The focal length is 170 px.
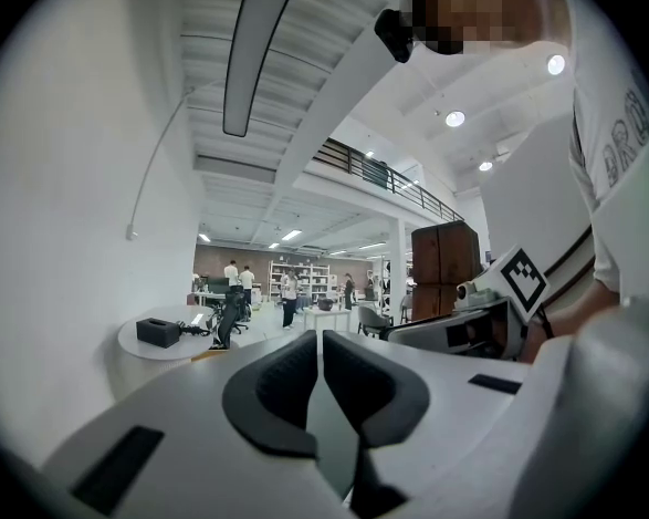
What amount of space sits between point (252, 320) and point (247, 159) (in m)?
4.098

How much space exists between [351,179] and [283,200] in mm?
1386

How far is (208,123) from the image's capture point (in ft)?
3.723

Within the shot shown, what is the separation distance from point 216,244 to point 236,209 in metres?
2.606

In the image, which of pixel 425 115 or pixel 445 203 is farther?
pixel 445 203

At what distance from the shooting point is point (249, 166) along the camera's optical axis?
192.9 centimetres

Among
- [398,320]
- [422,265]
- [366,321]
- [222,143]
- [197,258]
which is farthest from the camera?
[197,258]

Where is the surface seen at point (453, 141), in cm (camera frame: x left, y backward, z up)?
(-448.2, -411.5, 394.2)

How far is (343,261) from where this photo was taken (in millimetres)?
6000

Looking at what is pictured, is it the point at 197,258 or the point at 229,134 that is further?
the point at 197,258

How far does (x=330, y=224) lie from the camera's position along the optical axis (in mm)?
4496

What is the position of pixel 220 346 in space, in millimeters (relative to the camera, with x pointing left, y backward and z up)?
(1294, -1763, -1126)

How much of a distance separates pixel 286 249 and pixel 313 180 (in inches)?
138.37

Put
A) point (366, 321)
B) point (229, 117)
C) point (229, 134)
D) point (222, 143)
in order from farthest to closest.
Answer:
point (366, 321), point (222, 143), point (229, 134), point (229, 117)

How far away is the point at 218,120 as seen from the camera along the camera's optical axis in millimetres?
1127

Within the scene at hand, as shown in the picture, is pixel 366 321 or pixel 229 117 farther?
pixel 366 321

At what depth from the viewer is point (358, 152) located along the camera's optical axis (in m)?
3.028

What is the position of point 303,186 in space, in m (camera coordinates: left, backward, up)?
(0.290, -2.197, 1.027)

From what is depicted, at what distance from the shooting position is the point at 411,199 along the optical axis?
402.5 centimetres

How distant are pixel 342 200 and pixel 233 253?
4867 millimetres

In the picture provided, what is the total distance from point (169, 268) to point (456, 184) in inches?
372.30

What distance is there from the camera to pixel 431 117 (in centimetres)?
348.3

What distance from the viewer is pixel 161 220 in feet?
3.534
